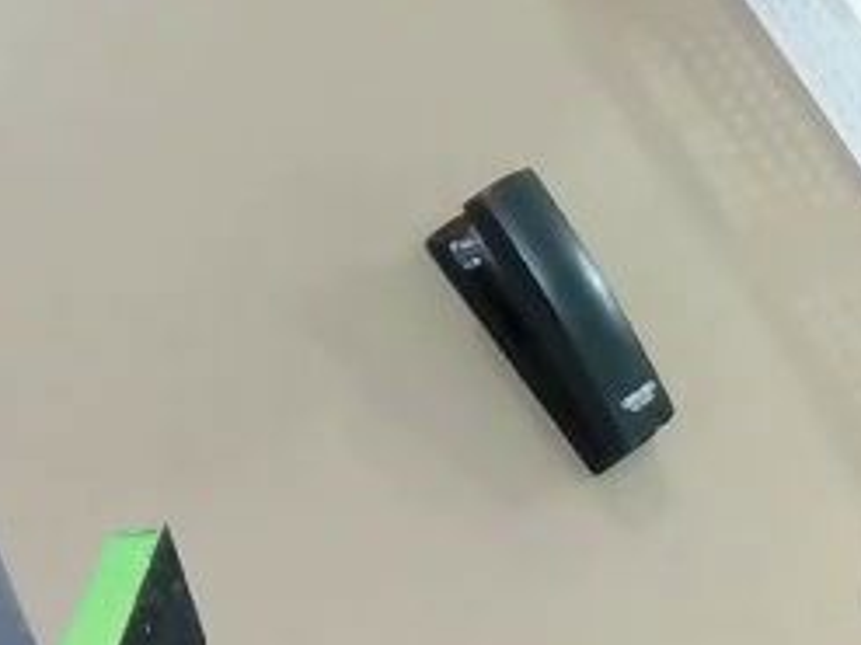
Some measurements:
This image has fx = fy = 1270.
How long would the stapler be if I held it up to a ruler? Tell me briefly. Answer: Measured along its longest side, the stapler is about 4.4 in.
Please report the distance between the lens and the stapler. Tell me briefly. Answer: From the lens, the stapler is about 18.3 in away.
